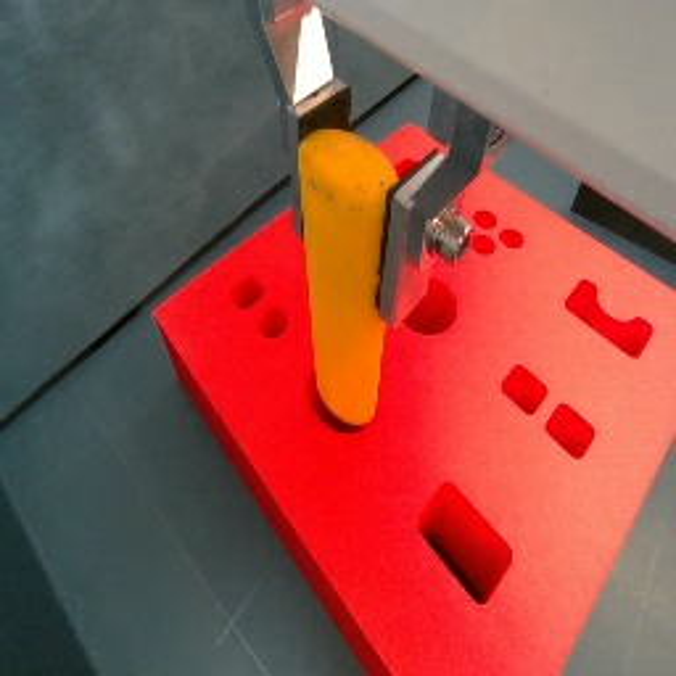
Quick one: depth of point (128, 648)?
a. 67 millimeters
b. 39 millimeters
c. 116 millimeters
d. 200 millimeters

d.

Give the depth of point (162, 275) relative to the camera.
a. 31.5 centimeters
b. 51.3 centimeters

a.

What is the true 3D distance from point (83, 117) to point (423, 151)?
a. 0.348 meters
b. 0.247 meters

b.

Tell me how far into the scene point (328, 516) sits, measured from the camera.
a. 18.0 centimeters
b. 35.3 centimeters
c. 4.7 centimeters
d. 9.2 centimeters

a.

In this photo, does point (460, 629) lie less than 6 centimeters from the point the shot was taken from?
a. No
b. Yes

a.

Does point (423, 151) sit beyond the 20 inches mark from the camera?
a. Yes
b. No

b.

